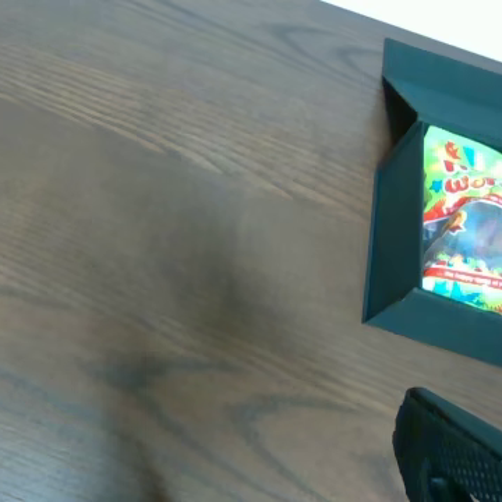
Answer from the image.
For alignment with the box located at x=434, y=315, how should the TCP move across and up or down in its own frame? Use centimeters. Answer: The gripper should go 19.3 cm right and 12.6 cm down.
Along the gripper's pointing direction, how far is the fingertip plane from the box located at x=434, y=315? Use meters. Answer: It's 0.221 m.
